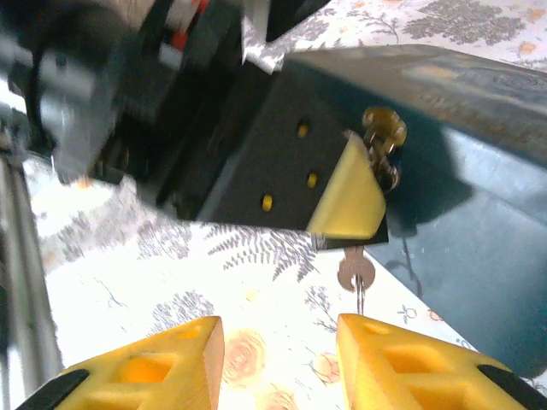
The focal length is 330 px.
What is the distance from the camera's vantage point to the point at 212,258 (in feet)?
0.891

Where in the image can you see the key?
(351, 275)

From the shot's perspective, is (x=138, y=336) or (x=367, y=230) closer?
(x=367, y=230)

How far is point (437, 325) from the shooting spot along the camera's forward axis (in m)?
0.186

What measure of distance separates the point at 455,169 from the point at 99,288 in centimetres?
29.6

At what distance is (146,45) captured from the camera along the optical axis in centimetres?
8.8

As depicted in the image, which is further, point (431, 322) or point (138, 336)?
point (138, 336)

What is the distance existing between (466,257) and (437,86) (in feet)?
0.247

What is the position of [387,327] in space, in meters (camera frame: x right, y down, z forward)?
(0.027, 0.029, 0.080)

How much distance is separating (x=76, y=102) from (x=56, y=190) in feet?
1.299

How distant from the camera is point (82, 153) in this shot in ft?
0.272

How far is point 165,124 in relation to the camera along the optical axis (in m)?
0.092

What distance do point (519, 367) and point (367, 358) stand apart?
9.4 centimetres

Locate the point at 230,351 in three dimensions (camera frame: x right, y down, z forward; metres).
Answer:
(-0.030, 0.096, 0.217)

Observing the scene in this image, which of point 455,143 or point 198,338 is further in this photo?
point 455,143

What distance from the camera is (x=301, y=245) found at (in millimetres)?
250

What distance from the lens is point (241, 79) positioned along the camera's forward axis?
0.110m

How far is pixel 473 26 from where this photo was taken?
0.347 m
